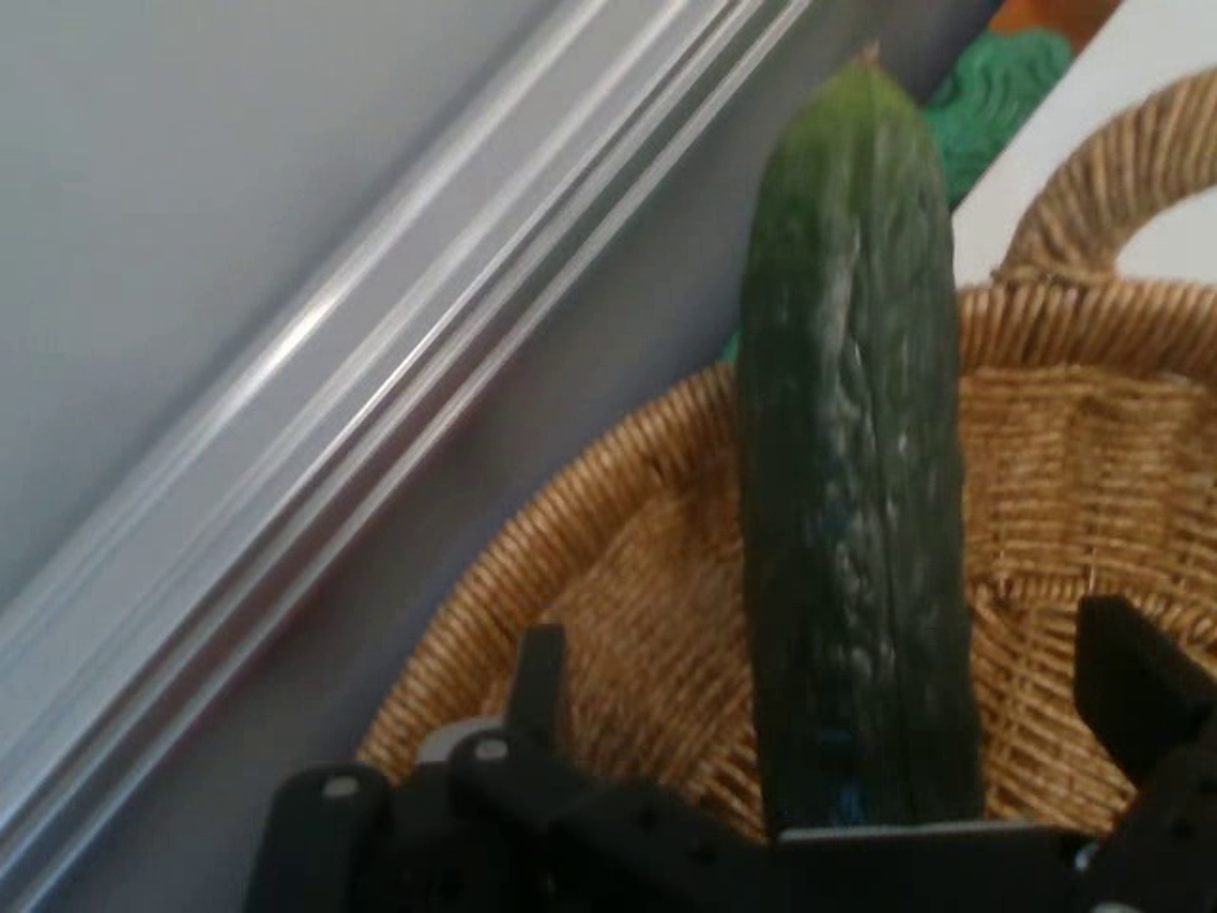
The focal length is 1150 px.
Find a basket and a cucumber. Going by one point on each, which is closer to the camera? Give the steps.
Basket: at (1088, 404), depth ≈ 24.3 cm
Cucumber: at (850, 485), depth ≈ 18.2 cm
Compare the depths: 18.2 < 24.3
Closer to the camera: cucumber
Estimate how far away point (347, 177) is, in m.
0.445
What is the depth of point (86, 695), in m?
0.409
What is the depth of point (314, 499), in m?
0.419
